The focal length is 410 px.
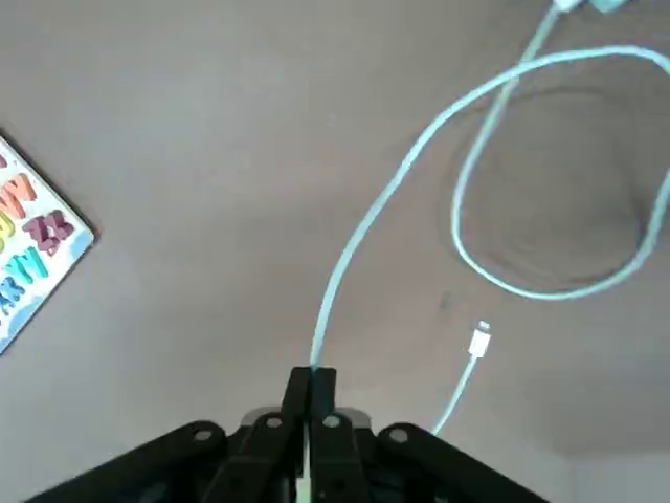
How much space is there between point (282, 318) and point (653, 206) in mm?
305

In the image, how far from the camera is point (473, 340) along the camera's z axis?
0.346 m

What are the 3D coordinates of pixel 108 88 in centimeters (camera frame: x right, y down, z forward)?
(-19.3, -14.3, 34.1)

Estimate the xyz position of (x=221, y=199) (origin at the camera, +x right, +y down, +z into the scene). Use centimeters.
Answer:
(-10.1, -5.0, 35.5)

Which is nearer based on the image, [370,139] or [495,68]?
[495,68]

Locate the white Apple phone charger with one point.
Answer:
(566,3)

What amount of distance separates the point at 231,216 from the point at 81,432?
416 mm

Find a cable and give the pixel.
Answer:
(405, 166)

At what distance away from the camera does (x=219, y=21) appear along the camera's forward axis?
298mm

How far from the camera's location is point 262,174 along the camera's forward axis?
336mm

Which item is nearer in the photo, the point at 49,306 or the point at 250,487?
the point at 250,487

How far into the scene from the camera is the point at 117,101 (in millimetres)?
343

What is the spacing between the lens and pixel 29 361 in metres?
0.512

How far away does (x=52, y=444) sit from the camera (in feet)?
1.883

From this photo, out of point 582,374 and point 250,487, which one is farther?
point 582,374

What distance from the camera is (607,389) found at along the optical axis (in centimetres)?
33.2

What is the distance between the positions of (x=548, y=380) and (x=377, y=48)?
29.8 cm

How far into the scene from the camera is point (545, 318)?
322 mm

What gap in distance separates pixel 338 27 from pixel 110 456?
0.595 metres
